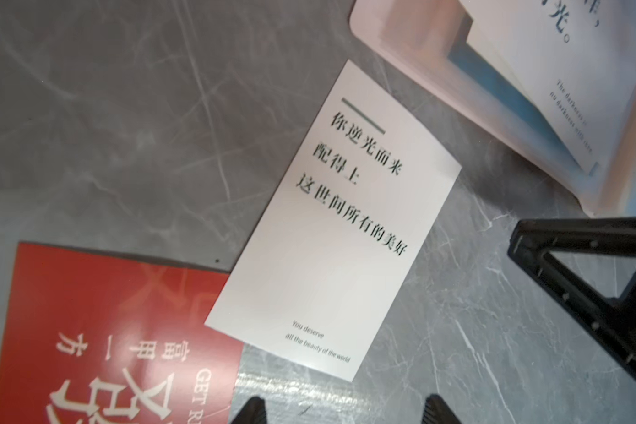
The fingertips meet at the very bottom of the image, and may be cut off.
What horizontal-and-vertical displacement aligns the gripper with the loose white card at (335, 225)?

left: 7mm and up: 19mm

gripper to the red card at (106, 386): go left or go right?

left

Robot, how far forward along the approach axis is the red card at (106, 386) from your fingertips?

32mm

If we only count the gripper's forward direction, how far is the loose white card at (335, 225) from the fingertips?

88mm

